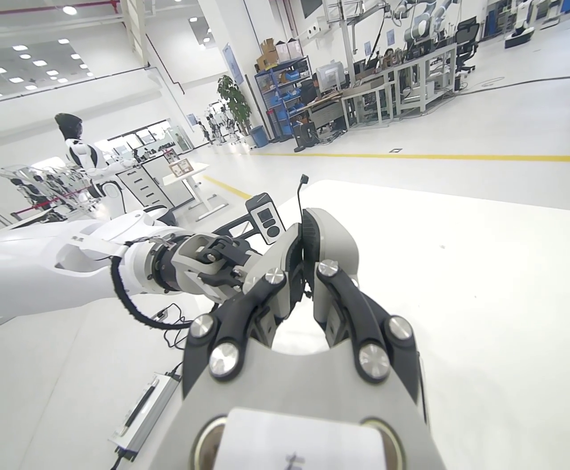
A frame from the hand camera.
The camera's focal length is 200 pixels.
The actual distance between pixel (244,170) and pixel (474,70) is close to 5.22 m.
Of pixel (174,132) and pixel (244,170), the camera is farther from pixel (174,132).
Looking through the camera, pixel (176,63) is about 5.26 m away.
